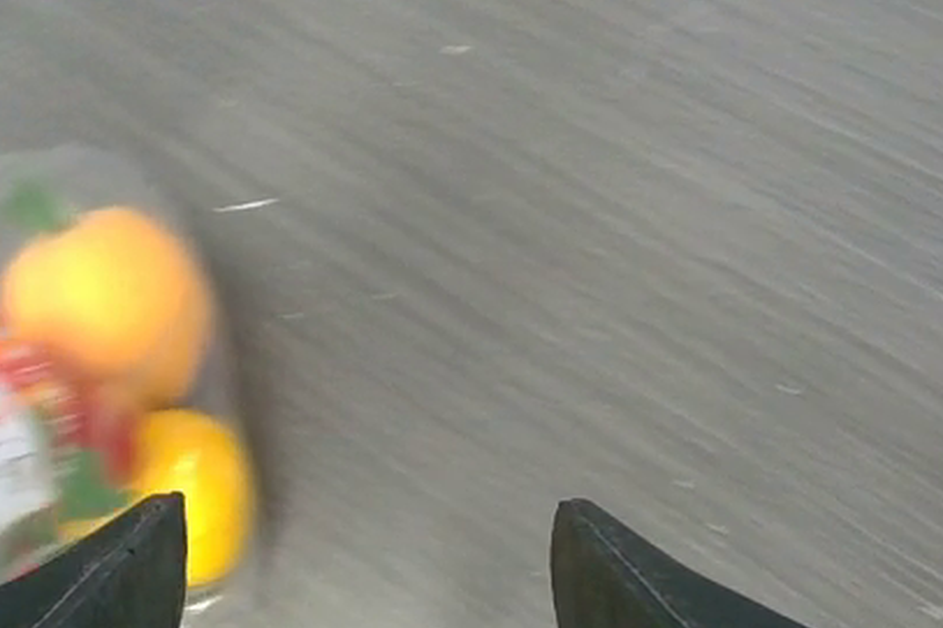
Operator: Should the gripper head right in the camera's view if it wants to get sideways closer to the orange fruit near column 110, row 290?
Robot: no
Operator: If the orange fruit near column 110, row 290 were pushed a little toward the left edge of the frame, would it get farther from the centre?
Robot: yes
